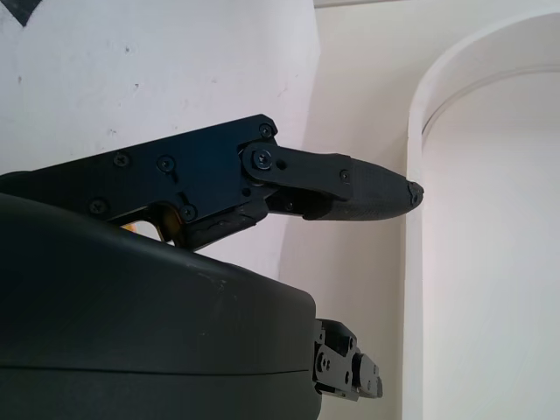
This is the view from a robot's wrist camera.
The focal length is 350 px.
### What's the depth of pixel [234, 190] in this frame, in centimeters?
It's 8.6 cm away.

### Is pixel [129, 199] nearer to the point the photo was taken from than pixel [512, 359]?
yes

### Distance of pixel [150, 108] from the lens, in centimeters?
Somewhere near 28.2 cm.

